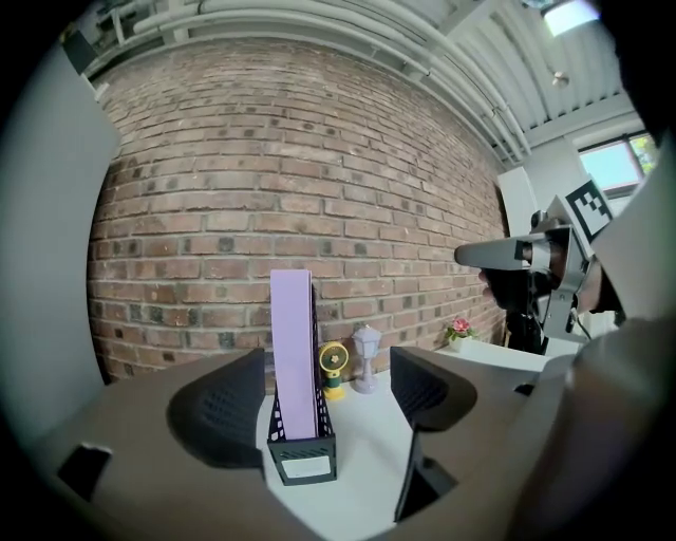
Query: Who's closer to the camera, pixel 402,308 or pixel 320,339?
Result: pixel 320,339
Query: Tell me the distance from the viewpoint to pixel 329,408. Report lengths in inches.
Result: 12.8
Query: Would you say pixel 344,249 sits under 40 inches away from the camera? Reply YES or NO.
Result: YES
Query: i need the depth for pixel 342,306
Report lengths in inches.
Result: 17.4
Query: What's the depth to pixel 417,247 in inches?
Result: 21.9
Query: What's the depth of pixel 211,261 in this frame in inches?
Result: 13.0
